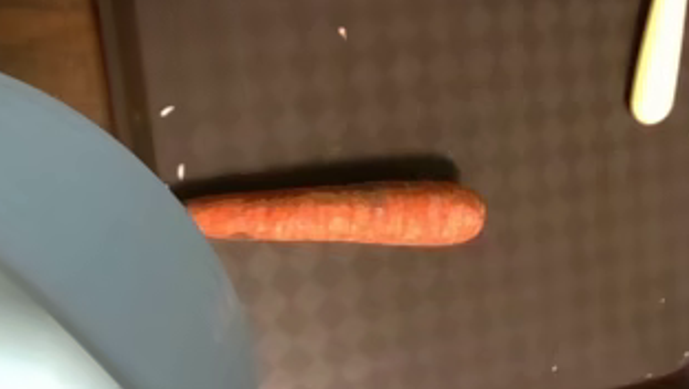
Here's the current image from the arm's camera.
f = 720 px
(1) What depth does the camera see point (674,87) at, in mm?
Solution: 354 mm.
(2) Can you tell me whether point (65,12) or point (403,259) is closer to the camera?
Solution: Point (65,12).
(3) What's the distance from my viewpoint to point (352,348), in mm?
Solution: 310 mm.
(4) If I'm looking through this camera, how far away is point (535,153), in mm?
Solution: 338 mm.
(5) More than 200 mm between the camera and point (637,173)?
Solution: Yes.
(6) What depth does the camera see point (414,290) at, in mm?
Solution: 319 mm.
